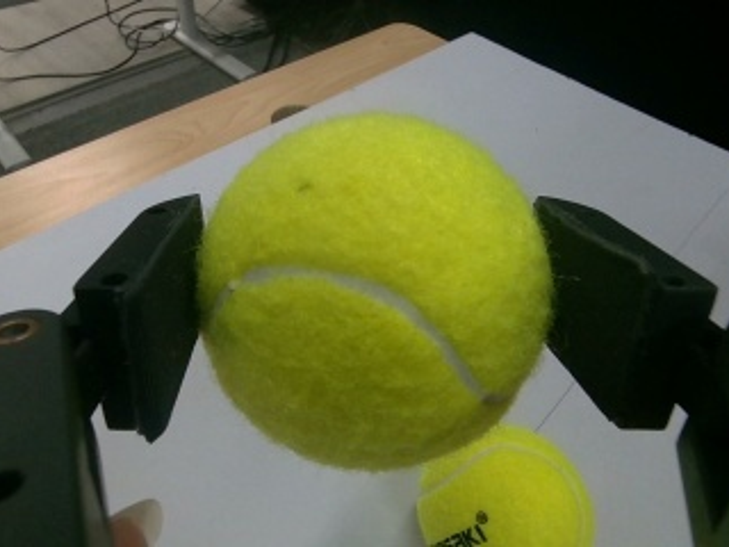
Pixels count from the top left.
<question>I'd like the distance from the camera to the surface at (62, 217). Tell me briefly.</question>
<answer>I'd estimate 0.348 meters.</answer>
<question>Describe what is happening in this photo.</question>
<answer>A black two-jaw gripper is holding a fuzzy yellow-green tennis ball above a white surface. A second tennis ball with dark lettering is lower in the view, and a fingertip shows at the bottom left. Wooden edging and loose dark cables are visible in the background.</answer>
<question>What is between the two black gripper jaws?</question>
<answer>A tennis ball</answer>
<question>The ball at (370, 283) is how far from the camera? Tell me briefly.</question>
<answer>The camera is 0.061 meters from the ball at (370, 283).</answer>
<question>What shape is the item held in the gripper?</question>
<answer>It is round, like a sphere.</answer>
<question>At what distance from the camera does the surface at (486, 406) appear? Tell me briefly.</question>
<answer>About 0.071 meters.</answer>
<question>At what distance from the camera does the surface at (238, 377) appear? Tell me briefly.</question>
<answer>That's 0.074 meters.</answer>
